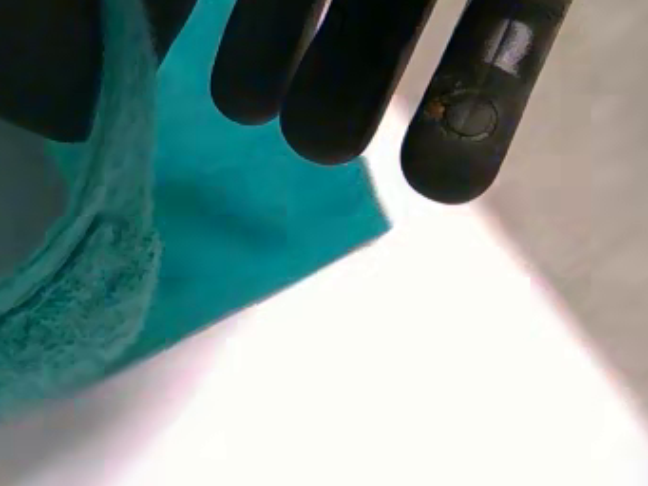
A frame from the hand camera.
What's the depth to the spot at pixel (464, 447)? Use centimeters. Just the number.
39.3

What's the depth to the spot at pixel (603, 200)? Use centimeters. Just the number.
63.7

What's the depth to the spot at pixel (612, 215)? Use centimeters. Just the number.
63.8

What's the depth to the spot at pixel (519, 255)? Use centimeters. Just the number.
67.0

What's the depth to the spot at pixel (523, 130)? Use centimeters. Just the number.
64.3

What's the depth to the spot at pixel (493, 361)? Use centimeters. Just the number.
48.6

